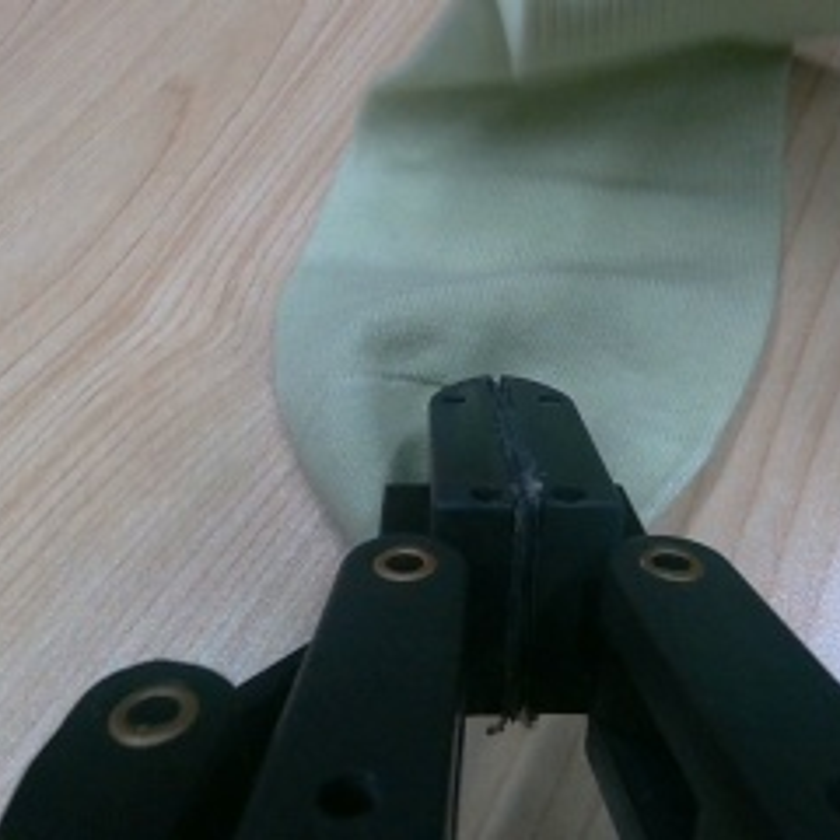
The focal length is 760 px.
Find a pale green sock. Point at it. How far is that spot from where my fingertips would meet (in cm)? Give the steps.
Where the fingertips would meet: at (488, 471), depth ~ 11.4 cm
Pale green sock: at (544, 246), depth ~ 11.8 cm
Ahead = object depth - fingertip depth = 11.8 - 11.4 = 0.4 cm
Right of the fingertips ~ 0.9 cm
Down from the fingertips ~ -3.4 cm
Distance = sqrt(ahead**2 + right**2 + down**2) = sqrt(0.4**2 + 0.9**2 + (-3.4)**2) = 3.5 cm
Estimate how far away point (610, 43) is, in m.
0.13
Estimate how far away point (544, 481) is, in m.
0.08
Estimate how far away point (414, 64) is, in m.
0.15
